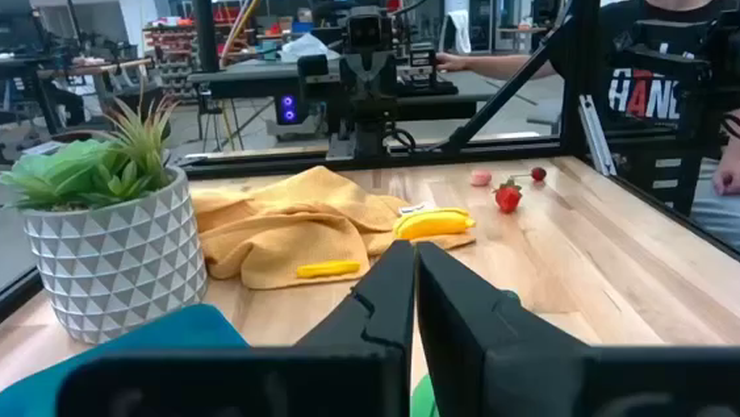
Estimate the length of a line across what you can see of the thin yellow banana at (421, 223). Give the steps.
Real size ~ 8.9 cm
Opposite edges: (393, 227), (471, 218)
Size in pixels = sqrt((471 - 393)**2 + (227 - 218)**2) = 79 px
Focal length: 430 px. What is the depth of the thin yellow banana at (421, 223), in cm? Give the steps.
Depth = focal length * real size / size in pixels = 430 * 8.9 / 79 = 48.4 cm
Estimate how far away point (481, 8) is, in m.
4.073
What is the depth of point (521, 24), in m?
4.074
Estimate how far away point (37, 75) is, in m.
3.567
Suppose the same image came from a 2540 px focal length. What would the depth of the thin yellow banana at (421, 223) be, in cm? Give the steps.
Depth = focal length * real size / size in pixels = 2540 * 8.9 / 79 = 286.2 cm
